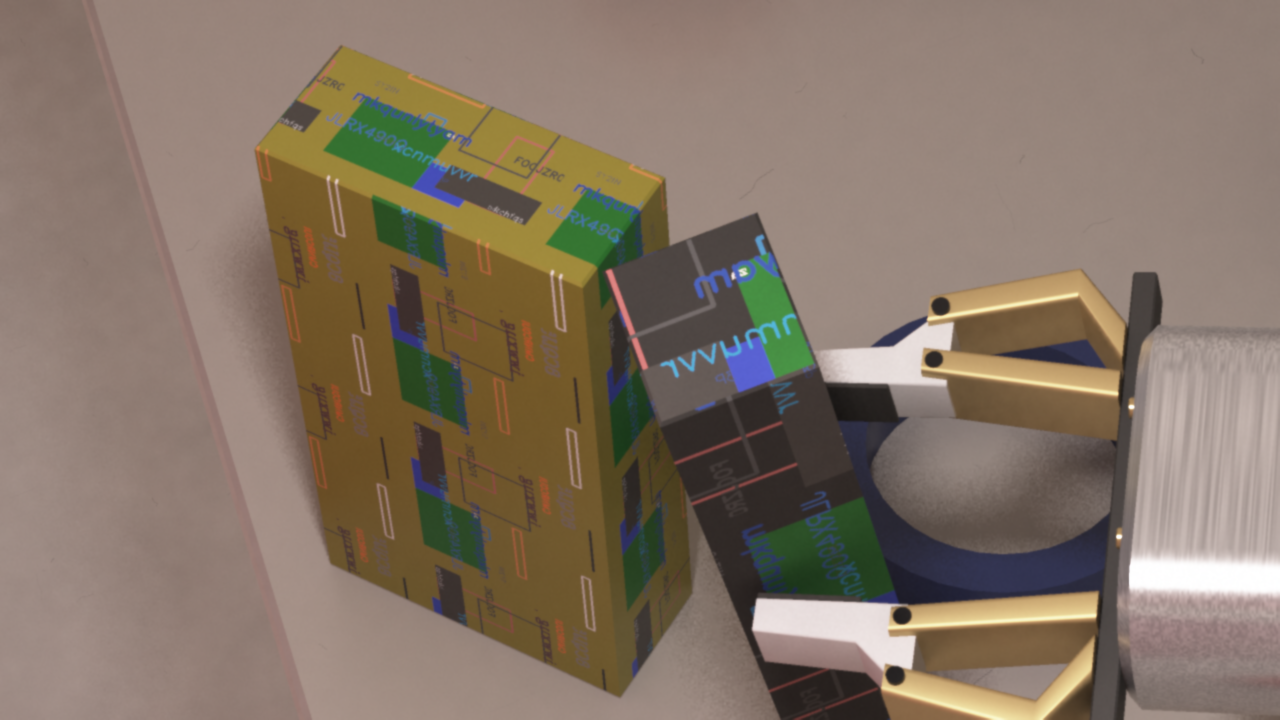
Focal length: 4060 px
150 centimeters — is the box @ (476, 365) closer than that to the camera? Yes
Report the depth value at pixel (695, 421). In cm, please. 89.0 centimeters
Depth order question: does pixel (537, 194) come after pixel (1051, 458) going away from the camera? No
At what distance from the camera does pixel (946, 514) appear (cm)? 115.9 centimeters
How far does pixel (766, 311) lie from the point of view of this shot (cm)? 89.6 centimeters
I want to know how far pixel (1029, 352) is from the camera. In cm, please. 117.0 centimeters
